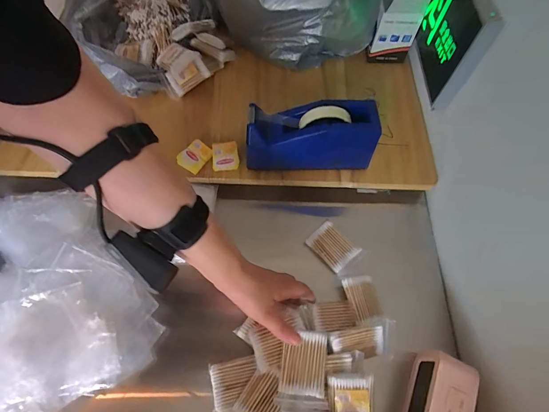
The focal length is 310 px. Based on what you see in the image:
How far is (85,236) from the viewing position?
482 mm

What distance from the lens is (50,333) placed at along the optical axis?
16.26 inches

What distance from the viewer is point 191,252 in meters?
0.325

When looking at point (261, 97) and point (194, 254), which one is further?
point (261, 97)

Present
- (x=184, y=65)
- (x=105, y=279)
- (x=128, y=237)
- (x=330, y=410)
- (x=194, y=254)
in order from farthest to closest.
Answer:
(x=184, y=65) > (x=105, y=279) > (x=330, y=410) > (x=194, y=254) > (x=128, y=237)

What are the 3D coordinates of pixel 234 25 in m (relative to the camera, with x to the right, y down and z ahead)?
(-0.083, -0.378, 0.652)

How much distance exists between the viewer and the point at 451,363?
0.376 m

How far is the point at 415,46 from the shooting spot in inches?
23.95

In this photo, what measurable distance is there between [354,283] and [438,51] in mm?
410

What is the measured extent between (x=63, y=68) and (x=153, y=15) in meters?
0.481

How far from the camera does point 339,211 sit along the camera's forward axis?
60.8 cm

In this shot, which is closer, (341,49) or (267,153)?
(267,153)

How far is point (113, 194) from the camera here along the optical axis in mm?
280

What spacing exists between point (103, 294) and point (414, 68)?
69.1 cm

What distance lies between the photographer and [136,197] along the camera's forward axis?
285 mm

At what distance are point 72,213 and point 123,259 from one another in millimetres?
280

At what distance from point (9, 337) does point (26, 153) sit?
1.109 feet

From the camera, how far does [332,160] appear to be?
507 millimetres

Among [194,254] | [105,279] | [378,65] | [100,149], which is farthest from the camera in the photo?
[378,65]

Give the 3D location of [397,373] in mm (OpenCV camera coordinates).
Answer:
(183, 248, 462)

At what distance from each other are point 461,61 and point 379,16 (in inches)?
7.77

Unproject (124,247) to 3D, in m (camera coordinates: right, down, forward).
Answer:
(-0.141, 0.040, 0.294)
